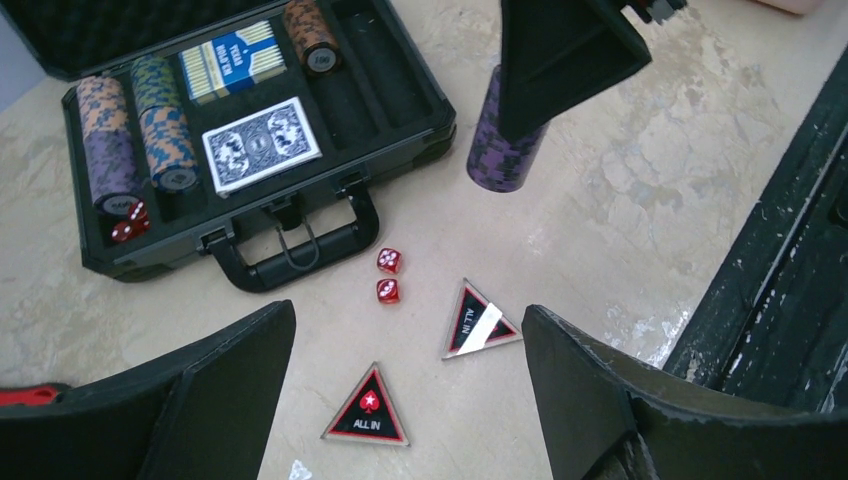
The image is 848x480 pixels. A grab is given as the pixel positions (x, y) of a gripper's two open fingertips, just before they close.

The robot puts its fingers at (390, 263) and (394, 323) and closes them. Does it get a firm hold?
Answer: No

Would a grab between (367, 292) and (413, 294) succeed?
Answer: Yes

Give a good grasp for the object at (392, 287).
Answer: [[368, 294], [412, 291]]

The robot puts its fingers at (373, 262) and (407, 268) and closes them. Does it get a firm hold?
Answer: Yes

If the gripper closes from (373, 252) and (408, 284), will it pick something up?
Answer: No

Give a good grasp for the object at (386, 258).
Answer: [[370, 257], [412, 270]]

